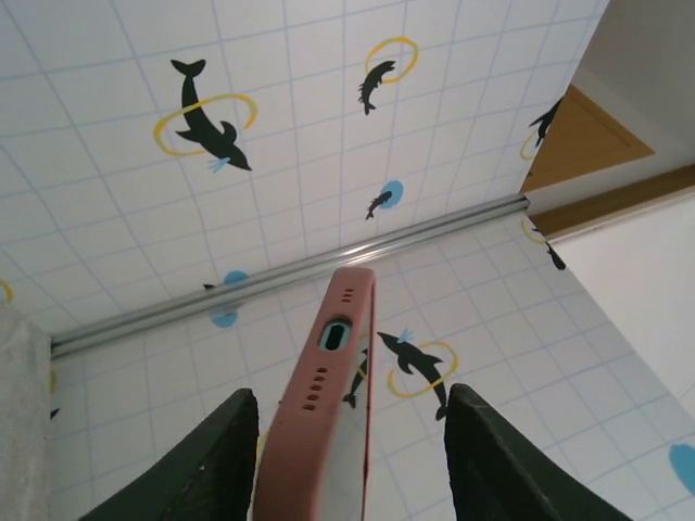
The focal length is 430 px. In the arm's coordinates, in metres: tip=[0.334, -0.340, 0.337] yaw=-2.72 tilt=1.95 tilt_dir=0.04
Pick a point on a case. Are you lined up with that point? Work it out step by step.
Case: at (326, 401)
Spot straight below the gripper: (343, 412)
Offset right in the image ≈ -0.002 m
Offset up in the image ≈ -0.005 m, after correcting for the viewing angle (in raw pixels, the point is above the landing spot)
Image right, in the arm's axes = (cos(yaw), sin(yaw)) = (cos(-2.72), sin(-2.72)) = (-0.912, -0.409)
Image up, in the arm's axes = (-sin(yaw), cos(yaw)) = (0.409, -0.912)
Move = offset right * image right + offset up * image up = -0.002 * (-0.912, -0.409) + (-0.005) * (0.409, -0.912) = (0.000, 0.005) m
New position = tip + move = (0.334, -0.340) + (0.000, 0.005) = (0.334, -0.335) m
Distance to move = sqrt(0.000^2 + 0.005^2) = 0.005 m
Lined up (within 0.02 m)? 0.005 < 0.02, so yes
